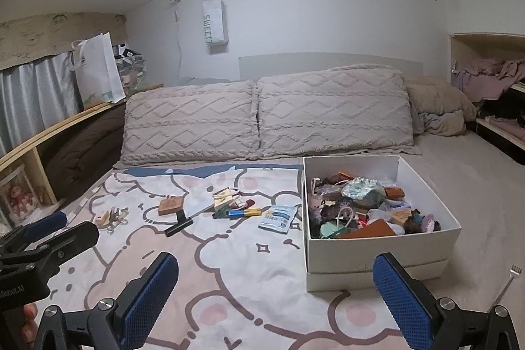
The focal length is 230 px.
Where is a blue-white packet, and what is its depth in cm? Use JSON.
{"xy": [277, 218], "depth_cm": 52.7}
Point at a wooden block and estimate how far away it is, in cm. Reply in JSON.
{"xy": [172, 205], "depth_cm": 61.1}
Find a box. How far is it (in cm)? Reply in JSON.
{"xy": [335, 264], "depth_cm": 32.4}
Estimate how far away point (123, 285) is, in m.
0.363
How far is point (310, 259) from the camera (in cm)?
32.5
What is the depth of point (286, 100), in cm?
91.7
